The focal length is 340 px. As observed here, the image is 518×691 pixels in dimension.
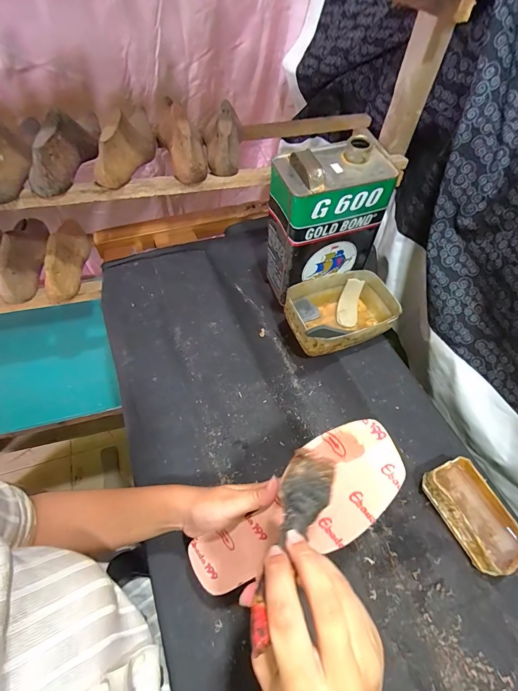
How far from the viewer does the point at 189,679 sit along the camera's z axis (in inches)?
13.77

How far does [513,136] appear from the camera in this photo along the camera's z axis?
0.53 m

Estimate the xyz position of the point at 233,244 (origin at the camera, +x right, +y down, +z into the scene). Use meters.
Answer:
(-0.055, -0.219, 0.738)

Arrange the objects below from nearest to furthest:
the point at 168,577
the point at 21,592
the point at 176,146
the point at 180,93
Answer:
the point at 21,592 < the point at 168,577 < the point at 176,146 < the point at 180,93

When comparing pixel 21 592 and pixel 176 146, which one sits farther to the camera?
pixel 176 146

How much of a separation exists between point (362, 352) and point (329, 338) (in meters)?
0.10

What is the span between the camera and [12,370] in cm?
82.3

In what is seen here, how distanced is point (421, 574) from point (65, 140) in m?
0.79

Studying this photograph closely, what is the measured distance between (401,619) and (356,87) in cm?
96.3

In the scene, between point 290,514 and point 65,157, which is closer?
point 290,514

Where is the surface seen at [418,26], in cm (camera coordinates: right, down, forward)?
(26.1, -52.3, 56.0)

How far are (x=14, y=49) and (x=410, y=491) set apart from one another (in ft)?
3.28

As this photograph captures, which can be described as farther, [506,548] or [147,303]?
[147,303]

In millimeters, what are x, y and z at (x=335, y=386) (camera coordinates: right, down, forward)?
(129, 70, 579)

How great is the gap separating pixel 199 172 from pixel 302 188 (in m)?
0.18

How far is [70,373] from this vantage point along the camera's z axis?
2.730ft

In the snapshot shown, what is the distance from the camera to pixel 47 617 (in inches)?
8.90

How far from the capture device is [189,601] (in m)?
0.39

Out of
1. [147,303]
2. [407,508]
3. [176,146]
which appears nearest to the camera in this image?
[407,508]

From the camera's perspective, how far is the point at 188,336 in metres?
0.60

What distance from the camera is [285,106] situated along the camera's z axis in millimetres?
948

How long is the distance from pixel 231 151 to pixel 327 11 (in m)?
0.51

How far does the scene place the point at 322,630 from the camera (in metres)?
0.18
